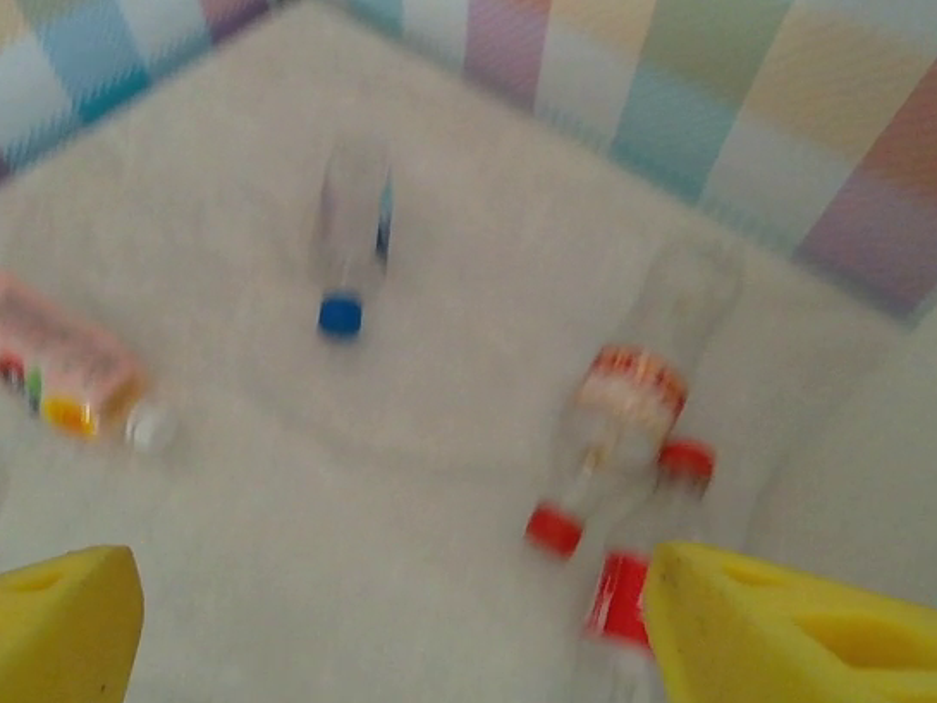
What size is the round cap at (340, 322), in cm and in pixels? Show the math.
Actual size ≈ 3.1 cm
Edge pixels: (340, 294), (340, 339)
Apparent size = 339 − 294 = 45 px
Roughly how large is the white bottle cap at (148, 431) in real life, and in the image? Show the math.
Actual size ≈ 3.0 cm
Edge pixels: (142, 448), (160, 404)
Apparent size = √((160 − 142)² + (448 − 404)²) = 48 px
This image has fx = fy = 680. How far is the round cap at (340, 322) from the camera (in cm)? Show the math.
Depth = focal length × actual size ÷ apparent size = 680 × 3.1 ÷ 45 = 46.8 cm
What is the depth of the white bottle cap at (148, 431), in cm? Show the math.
Depth = focal length × actual size ÷ apparent size = 680 × 3.0 ÷ 48 = 42.5 cm
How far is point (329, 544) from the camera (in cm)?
42.8
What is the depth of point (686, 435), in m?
0.448
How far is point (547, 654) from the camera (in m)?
0.386
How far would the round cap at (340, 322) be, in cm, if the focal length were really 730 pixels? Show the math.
Depth = focal length × actual size ÷ apparent size = 730 × 3.1 ÷ 45 = 50.3 cm
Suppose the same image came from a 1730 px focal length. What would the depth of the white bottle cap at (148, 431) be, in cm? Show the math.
Depth = focal length × actual size ÷ apparent size = 1730 × 3.0 ÷ 48 = 108.1 cm
